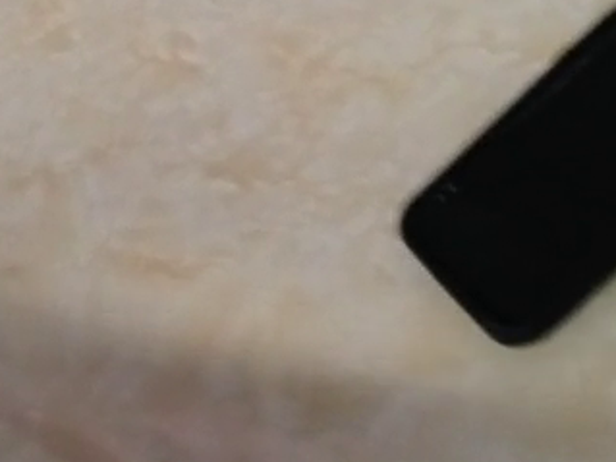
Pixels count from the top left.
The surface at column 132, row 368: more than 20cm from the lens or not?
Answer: yes
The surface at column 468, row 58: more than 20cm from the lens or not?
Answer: yes
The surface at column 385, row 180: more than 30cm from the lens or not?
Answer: yes
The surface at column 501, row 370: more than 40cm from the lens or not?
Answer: no
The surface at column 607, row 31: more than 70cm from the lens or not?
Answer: no
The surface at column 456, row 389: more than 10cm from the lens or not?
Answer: yes
